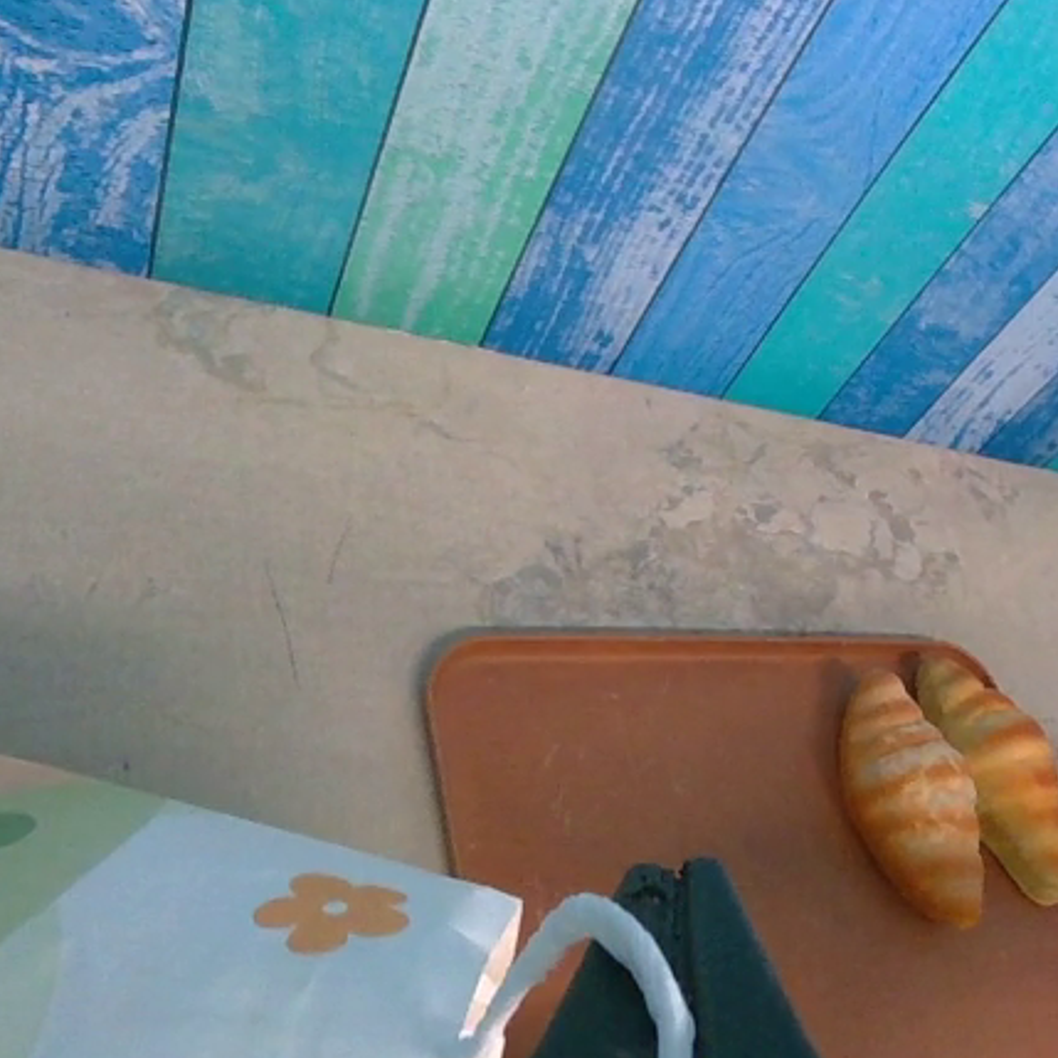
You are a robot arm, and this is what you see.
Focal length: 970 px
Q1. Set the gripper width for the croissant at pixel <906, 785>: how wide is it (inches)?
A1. 2.5 inches.

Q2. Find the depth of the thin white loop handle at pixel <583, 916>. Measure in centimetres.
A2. 8.3 centimetres.

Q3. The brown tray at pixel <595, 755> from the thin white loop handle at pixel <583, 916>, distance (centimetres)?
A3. 37.7 centimetres.

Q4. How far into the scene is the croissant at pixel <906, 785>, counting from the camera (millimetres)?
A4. 489 millimetres.

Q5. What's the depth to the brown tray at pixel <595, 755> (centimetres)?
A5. 45.5 centimetres.

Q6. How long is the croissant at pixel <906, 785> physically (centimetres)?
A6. 12.6 centimetres.

